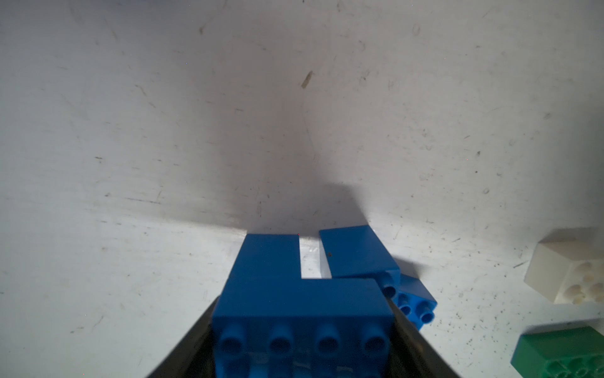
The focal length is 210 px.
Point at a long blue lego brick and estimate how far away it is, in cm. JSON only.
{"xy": [269, 254], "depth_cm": 10.8}
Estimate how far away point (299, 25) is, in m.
0.096
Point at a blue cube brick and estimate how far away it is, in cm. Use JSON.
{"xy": [357, 256], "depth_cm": 10.5}
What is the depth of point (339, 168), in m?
0.117
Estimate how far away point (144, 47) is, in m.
0.094
